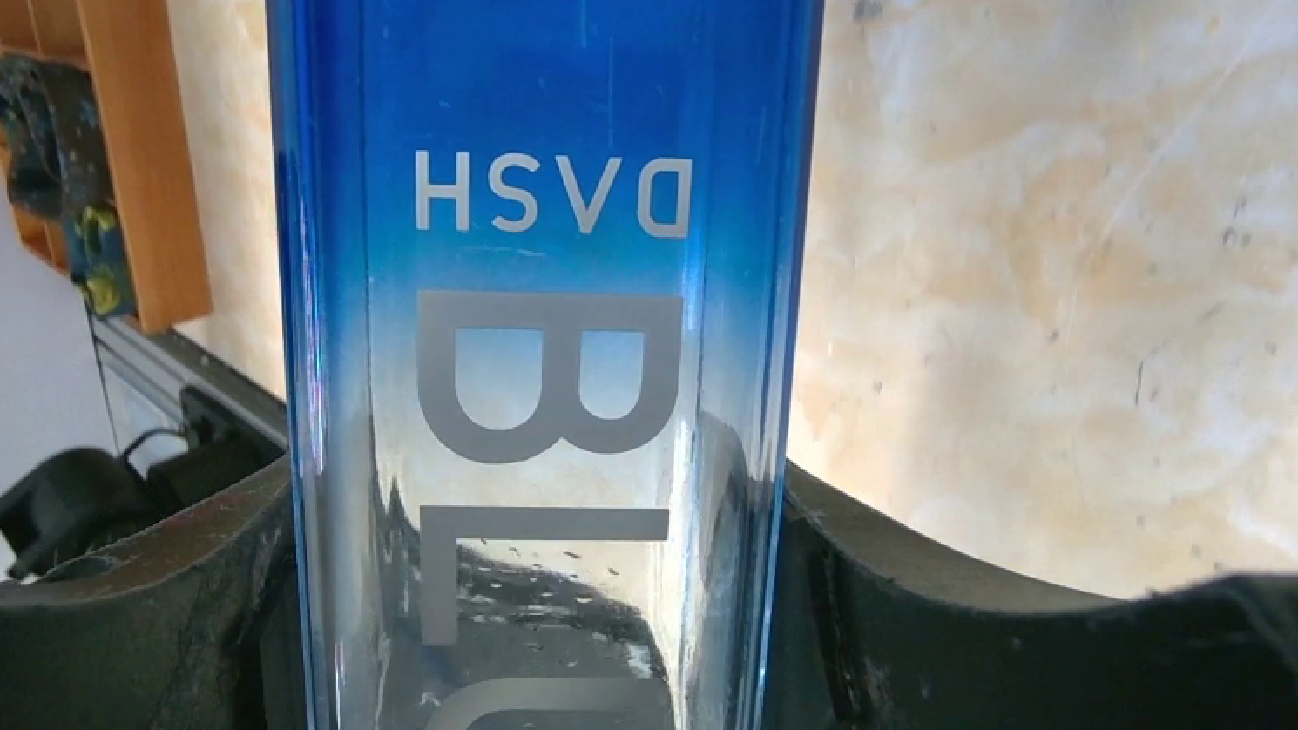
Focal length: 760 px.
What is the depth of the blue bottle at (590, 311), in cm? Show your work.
Real span ~ 5.8 cm
Edges: (286, 311), (793, 311)
Span in the image = 793 - 286 = 507 px
Distance = focal length * real span / span in the image = 760 * 5.8 / 507 = 8.7 cm
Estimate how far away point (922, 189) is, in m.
0.209
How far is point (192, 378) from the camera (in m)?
0.592
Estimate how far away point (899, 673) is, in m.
0.064
